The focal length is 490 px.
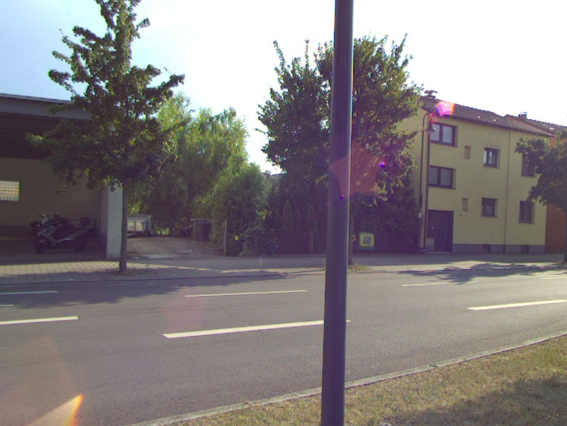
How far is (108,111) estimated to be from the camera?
46.5 ft

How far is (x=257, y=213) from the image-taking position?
90.7ft

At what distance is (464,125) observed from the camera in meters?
26.9

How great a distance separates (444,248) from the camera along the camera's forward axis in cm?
2634

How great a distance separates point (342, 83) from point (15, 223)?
35.4 meters

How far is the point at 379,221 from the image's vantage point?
24.3m

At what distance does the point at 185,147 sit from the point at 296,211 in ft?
22.9

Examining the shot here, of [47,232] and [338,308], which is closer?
[338,308]

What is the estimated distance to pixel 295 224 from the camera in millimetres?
22348

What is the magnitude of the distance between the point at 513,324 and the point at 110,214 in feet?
45.9

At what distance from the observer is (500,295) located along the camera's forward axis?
10537 mm

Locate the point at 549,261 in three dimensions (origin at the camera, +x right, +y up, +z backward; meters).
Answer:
(12.35, -2.17, -22.39)

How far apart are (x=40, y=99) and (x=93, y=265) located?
5891 mm

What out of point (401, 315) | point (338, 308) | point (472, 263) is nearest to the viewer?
point (401, 315)

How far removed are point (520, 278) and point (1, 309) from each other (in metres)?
13.2

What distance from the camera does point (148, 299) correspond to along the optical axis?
935 centimetres

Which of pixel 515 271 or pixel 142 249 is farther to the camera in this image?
pixel 142 249

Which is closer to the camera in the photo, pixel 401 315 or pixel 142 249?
pixel 401 315

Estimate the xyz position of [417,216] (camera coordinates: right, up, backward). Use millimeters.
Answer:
(6885, -180, -25155)

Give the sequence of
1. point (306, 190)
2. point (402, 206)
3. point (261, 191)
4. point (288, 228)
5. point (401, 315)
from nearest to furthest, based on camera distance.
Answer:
point (401, 315)
point (288, 228)
point (402, 206)
point (261, 191)
point (306, 190)

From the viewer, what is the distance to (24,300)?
8.99 m

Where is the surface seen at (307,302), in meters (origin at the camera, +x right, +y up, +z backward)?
(0.45, -1.63, -9.32)

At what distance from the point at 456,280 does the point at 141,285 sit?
27.8 ft
